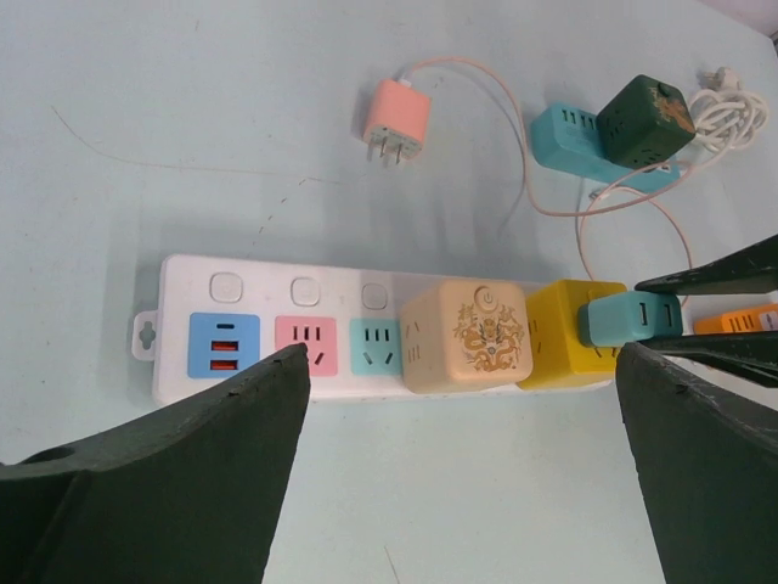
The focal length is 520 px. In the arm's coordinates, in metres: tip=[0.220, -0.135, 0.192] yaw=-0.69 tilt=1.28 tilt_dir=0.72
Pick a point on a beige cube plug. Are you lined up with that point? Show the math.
Beige cube plug: at (464, 319)
Spot straight below the gripper: (308, 430)
Offset right in the picture ≈ 0.056 m
Offset up in the picture ≈ 0.050 m
Picture right, in the arm's axes = (cos(yaw), sin(yaw)) = (cos(-0.69), sin(-0.69)) = (0.771, -0.637)
Picture up, in the arm's axes = (-sin(yaw), cos(yaw)) = (0.637, 0.771)
Move = offset right × picture right + offset up × picture up = 0.056 × (0.771, -0.637) + 0.050 × (0.637, 0.771) = (0.075, 0.003) m
New position = tip + move = (0.220, -0.135) + (0.075, 0.003) = (0.295, -0.132) m
Distance to move = √(0.075² + 0.003²) = 0.075 m
Lined up (within 0.02 m)? 0.075 ≥ 0.02, so no
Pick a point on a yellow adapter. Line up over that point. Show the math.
Yellow adapter: at (571, 365)
Spot straight below the gripper: (308, 430)
Offset right in the picture ≈ 0.128 m
Offset up in the picture ≈ 0.035 m
Picture right, in the arm's axes = (cos(yaw), sin(yaw)) = (cos(-0.69), sin(-0.69)) = (0.771, -0.637)
Picture up, in the arm's axes = (-sin(yaw), cos(yaw)) = (0.637, 0.771)
Move = offset right × picture right + offset up × picture up = 0.128 × (0.771, -0.637) + 0.035 × (0.637, 0.771) = (0.121, -0.055) m
New position = tip + move = (0.220, -0.135) + (0.121, -0.055) = (0.341, -0.190) m
Distance to move = √(0.121² + (-0.055)²) = 0.133 m
Lined up already (within 0.02 m)? 0.133 ≥ 0.02, so no
